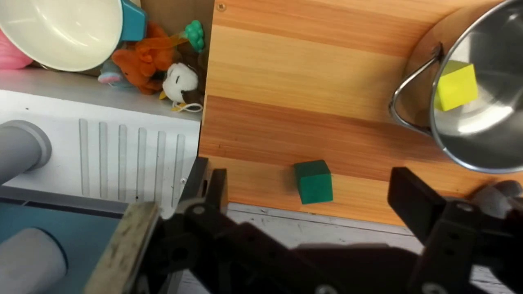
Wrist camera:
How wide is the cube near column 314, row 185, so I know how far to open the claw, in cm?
About 3.3 cm across.

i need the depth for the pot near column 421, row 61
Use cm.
23.2 cm, roughly.

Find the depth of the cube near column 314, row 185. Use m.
Looks like 0.282 m.

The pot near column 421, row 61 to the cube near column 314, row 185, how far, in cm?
My estimate is 13.6 cm.

